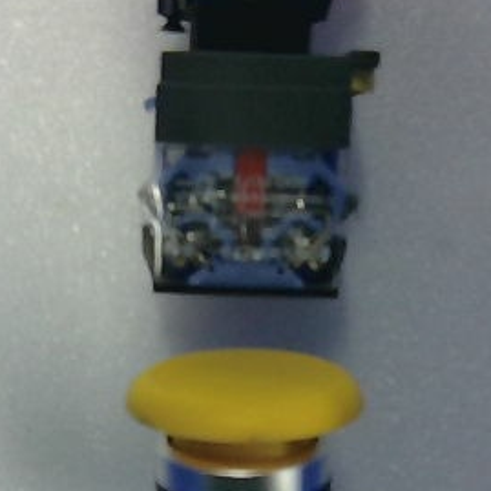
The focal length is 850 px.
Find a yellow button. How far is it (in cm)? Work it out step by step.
Position in the image: (223, 395)
Edge pixels: (128, 396), (362, 396)
Size in the image = 362 - 128 = 234 px
Physical size ≈ 4.0 cm
Depth = focal length × physical size / size in the image = 850 × 4.0 / 234 = 14.5 cm
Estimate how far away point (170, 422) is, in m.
0.14
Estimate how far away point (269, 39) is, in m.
0.14
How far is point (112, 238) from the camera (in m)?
0.17
